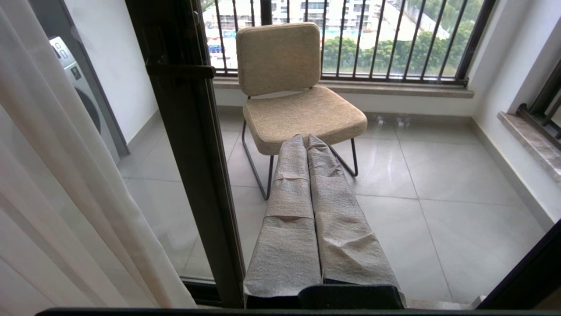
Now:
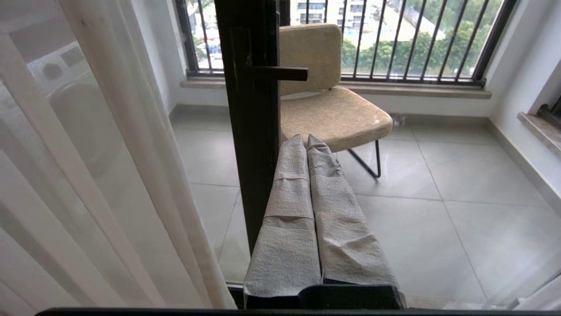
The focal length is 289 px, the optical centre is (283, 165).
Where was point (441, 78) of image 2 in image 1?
[423, 77]
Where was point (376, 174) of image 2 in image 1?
[353, 173]
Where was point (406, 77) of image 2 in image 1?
[388, 76]
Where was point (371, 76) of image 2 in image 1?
[355, 75]
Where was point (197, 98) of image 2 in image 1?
hidden
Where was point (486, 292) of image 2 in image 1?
[451, 289]
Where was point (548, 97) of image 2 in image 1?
[527, 96]
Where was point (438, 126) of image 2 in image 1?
[422, 125]
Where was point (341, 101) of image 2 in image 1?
[318, 100]
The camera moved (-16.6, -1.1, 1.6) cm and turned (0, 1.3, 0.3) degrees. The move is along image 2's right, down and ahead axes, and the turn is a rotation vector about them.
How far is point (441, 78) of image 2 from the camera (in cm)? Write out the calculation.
In image 1: (423, 77)
Lens distortion: small
Corrected for the turn = (423, 77) rotated by (0, -1.3, -0.3) degrees = (415, 77)
Disparity in x = 415 - 441 = -26 px
Pixels from centre = 415 - 283 = 132 px
Depth = (focal length * move right - pixels from centre * move ahead) / disparity = (289 * (-16.6) - 132 * 1.6) / (-26) = (-4797.4 - 211.2) / (-26) = -5008.6 / (-26) = 192.6 cm
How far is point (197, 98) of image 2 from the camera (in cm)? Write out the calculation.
In image 1: hidden, so can't triangulate
Depth by eye ~ 208.1 cm
